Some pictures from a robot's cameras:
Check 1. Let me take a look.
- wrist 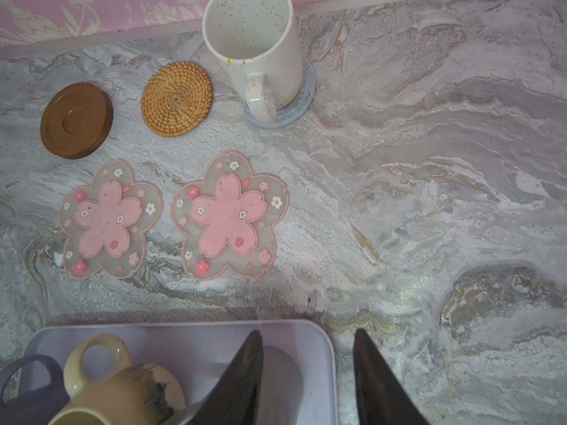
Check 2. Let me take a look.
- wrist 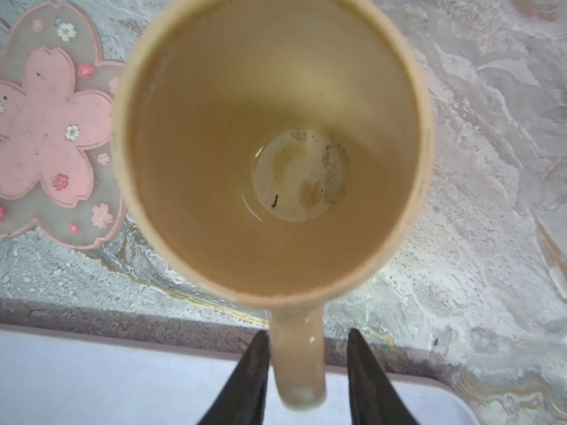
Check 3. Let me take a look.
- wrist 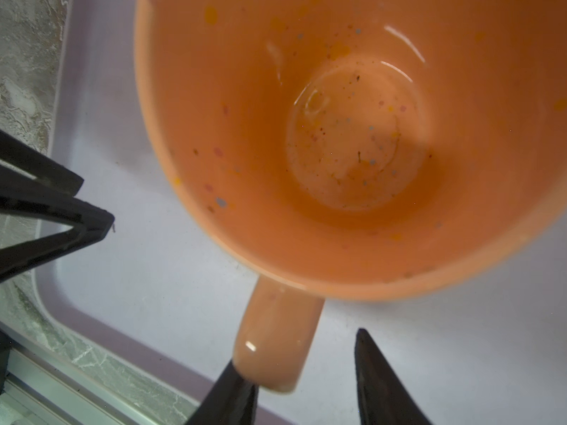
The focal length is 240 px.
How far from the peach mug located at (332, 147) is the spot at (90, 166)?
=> About 18 cm, straight-line.
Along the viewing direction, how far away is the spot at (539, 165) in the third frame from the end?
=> The camera is 24 cm from the spot at (539, 165) in the third frame from the end.
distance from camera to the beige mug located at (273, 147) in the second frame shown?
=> 14 cm from the camera.
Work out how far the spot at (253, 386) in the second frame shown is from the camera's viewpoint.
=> I'd say 7 cm.
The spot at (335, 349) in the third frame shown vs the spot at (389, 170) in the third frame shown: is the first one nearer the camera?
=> No.
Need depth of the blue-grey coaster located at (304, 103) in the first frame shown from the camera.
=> Roughly 30 cm from the viewpoint.
